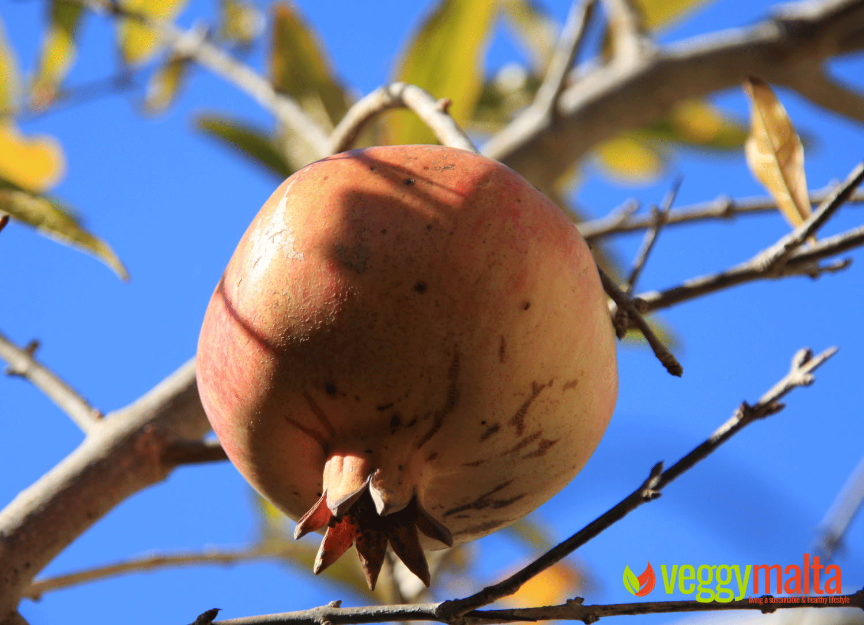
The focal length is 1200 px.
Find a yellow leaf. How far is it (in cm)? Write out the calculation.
Pixel: (777, 153)
Opposite edges: (751, 77), (798, 224)
Size in the image = √((798 − 751)² + (224 − 77)²) = 154 px
True size ≈ 3.9 cm
Distance from the camera = focal length × true size ÷ size in the image = 1200 × 3.9 ÷ 154 = 30.4 cm
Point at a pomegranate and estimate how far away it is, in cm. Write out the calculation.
Pixel: (408, 353)
Opposite edges: (297, 536), (522, 180)
Size in the image = √((522 − 297)² + (536 − 180)²) = 421 px
True size ≈ 8.6 cm
Distance from the camera = focal length × true size ÷ size in the image = 1200 × 8.6 ÷ 421 = 24.5 cm
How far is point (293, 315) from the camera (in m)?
0.241
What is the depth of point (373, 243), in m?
0.242
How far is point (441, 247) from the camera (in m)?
0.242
